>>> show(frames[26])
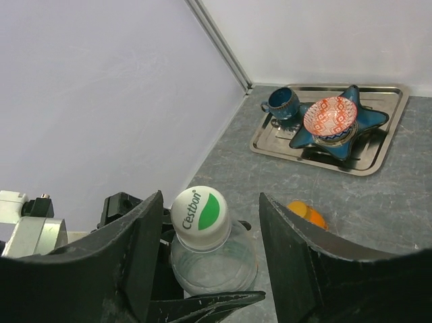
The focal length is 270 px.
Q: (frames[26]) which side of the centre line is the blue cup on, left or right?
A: right
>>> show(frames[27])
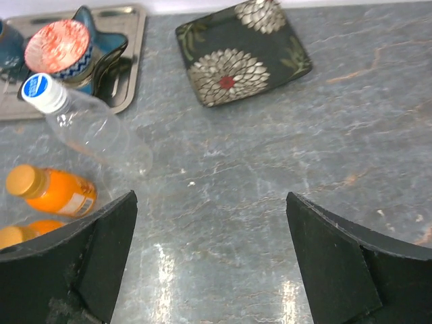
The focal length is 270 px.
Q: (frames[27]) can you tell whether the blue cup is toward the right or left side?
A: left
